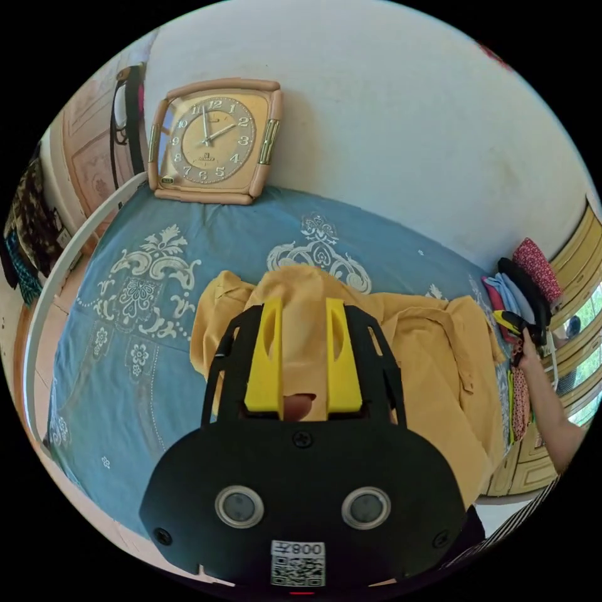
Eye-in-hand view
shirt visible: Y.
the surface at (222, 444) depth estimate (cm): 4.3
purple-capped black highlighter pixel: No purple-capped black highlighter in view.
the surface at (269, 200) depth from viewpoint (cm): 48.9
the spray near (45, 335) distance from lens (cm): Spray not found.
